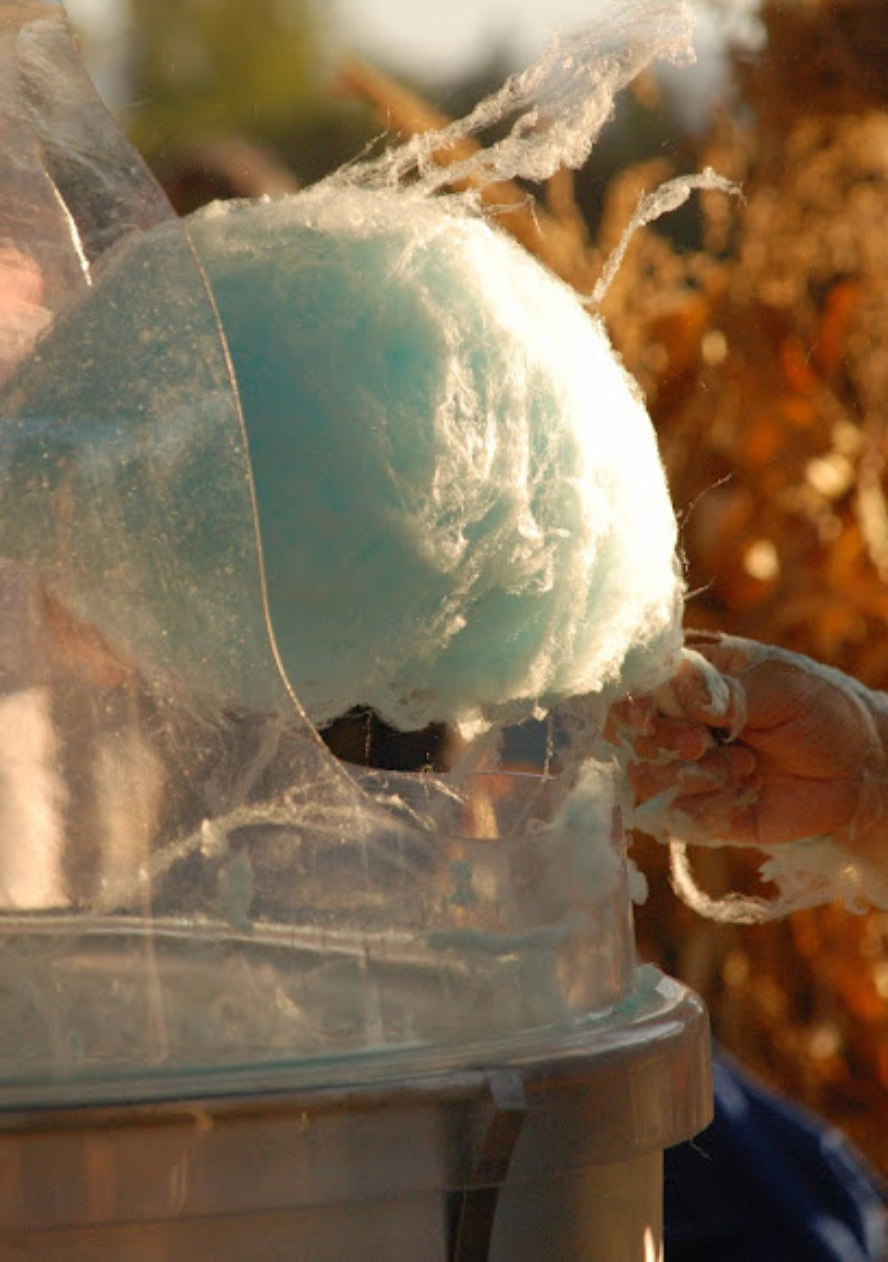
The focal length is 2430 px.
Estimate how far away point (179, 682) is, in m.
0.98
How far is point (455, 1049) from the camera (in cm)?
99.4
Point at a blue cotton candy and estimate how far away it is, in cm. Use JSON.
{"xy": [436, 464], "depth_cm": 101.5}
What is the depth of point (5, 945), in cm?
96.8
